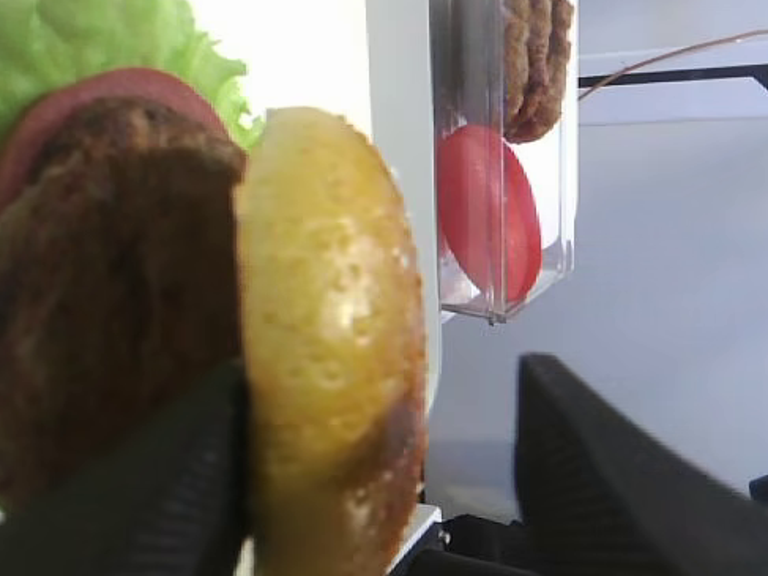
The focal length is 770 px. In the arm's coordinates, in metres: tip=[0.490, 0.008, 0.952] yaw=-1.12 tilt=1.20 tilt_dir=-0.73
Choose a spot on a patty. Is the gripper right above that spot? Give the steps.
Patty: at (100, 299)
Going straight down, the gripper lands at: (387, 440)
Offset right in the picture ≈ -0.011 m
Offset up in the picture ≈ 0.022 m
Picture right, in the arm's axes = (cos(yaw), sin(yaw)) = (cos(-1.12), sin(-1.12)) = (0.436, -0.900)
Picture up, in the arm's axes = (-sin(yaw), cos(yaw)) = (0.900, 0.436)
Move = offset right × picture right + offset up × picture up = -0.011 × (0.436, -0.900) + 0.022 × (0.900, 0.436) = (0.015, 0.019) m
New position = tip + move = (0.490, 0.008) + (0.015, 0.019) = (0.505, 0.027) m
Distance to move = √(0.015² + 0.019²) = 0.024 m
Lined up (within 0.02 m)? 0.024 ≥ 0.02, so no
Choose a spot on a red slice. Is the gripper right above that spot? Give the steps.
Red slice: at (475, 199)
Going straight down, the gripper lands at: (387, 440)
Offset right in the picture ≈ 0.197 m
Offset up in the picture ≈ 0.050 m
Picture right, in the arm's axes = (cos(yaw), sin(yaw)) = (cos(-1.12), sin(-1.12)) = (0.436, -0.900)
Picture up, in the arm's axes = (-sin(yaw), cos(yaw)) = (0.900, 0.436)
Move = offset right × picture right + offset up × picture up = 0.197 × (0.436, -0.900) + 0.050 × (0.900, 0.436) = (0.131, -0.156) m
New position = tip + move = (0.490, 0.008) + (0.131, -0.156) = (0.621, -0.148) m
Distance to move = √(0.131² + (-0.156)²) = 0.204 m
Lined up (within 0.02 m)? 0.204 ≥ 0.02, so no
